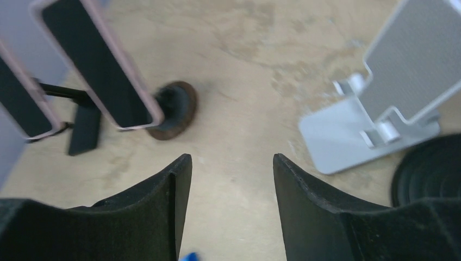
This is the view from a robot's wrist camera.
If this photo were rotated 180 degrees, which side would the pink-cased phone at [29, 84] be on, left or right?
right
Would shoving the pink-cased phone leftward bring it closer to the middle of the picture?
no
